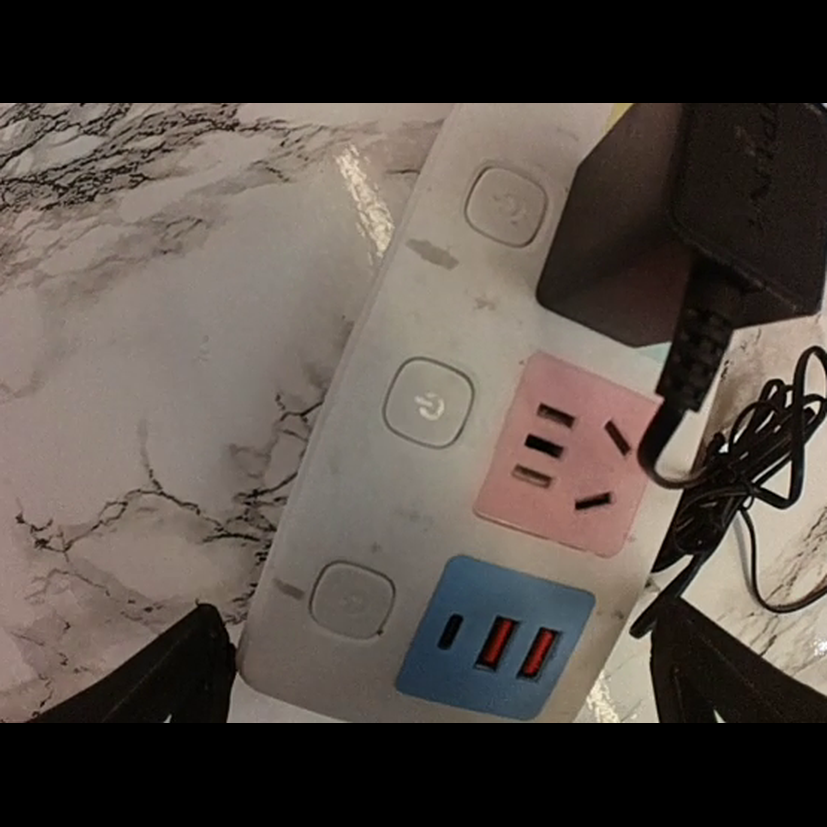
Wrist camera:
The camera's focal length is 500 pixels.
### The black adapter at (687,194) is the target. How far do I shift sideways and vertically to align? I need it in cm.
right by 2.7 cm, then up by 8.5 cm

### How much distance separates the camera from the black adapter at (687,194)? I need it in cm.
4.8 cm

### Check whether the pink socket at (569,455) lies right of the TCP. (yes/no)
yes

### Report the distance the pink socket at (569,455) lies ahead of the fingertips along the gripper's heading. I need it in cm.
1.8 cm

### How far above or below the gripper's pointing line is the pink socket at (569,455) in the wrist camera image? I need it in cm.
up by 3.3 cm

